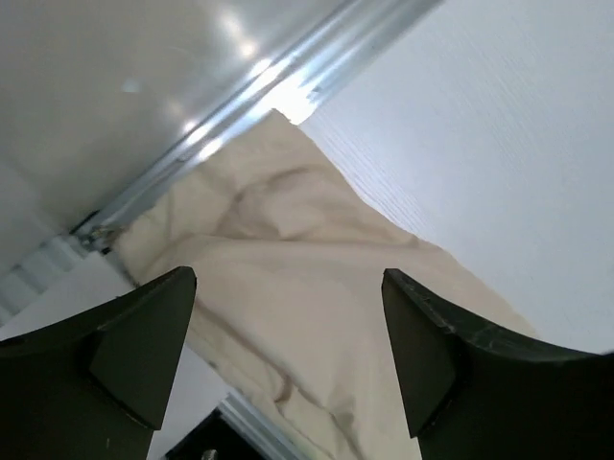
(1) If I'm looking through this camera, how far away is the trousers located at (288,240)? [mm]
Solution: 371 mm
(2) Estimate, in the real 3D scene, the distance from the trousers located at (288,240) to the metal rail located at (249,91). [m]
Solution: 0.163 m
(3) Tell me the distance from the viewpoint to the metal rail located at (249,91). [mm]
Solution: 395 mm
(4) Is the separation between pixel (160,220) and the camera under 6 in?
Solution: no
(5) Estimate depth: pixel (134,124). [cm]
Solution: 34.8 cm
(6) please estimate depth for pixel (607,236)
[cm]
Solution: 43.5 cm
